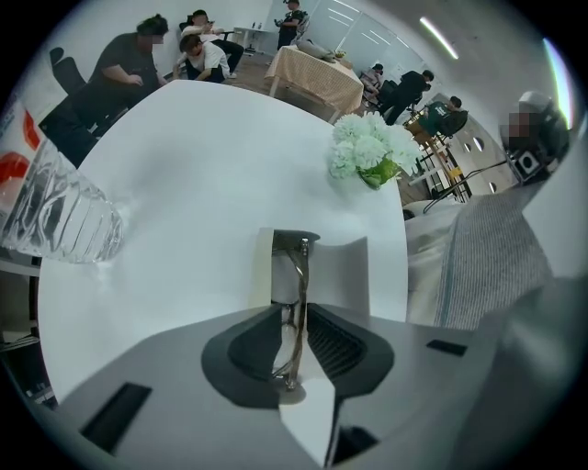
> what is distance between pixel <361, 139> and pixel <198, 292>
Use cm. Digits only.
25.9
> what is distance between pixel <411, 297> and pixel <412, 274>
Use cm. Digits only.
4.6
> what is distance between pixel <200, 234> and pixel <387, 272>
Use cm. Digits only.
25.7
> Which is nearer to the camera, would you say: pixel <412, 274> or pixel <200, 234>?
pixel <200, 234>
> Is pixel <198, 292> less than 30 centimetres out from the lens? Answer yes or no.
yes
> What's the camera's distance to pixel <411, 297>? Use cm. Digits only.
20.7
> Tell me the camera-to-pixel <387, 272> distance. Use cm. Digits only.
19.5
